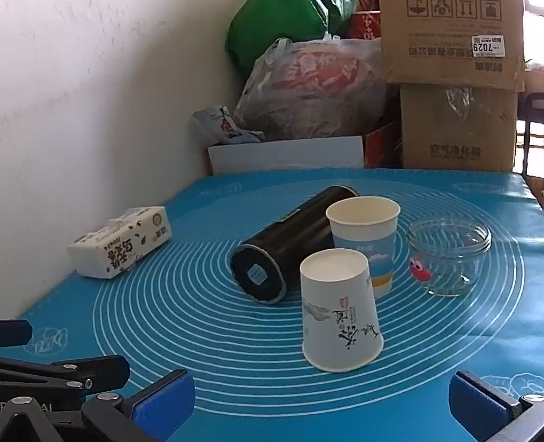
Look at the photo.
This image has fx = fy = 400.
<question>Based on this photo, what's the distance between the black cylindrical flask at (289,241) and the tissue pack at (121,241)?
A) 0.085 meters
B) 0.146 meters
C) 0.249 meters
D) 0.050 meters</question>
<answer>C)</answer>
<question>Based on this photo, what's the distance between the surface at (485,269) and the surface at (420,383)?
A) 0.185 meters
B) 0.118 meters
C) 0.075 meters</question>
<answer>A)</answer>
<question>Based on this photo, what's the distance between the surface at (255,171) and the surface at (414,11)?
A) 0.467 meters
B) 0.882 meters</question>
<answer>A)</answer>
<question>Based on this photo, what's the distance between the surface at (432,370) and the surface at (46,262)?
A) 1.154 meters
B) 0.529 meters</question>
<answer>B)</answer>
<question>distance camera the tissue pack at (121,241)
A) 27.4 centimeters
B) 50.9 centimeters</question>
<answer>B)</answer>
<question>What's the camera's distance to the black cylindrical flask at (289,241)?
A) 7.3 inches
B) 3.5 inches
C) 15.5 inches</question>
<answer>C)</answer>
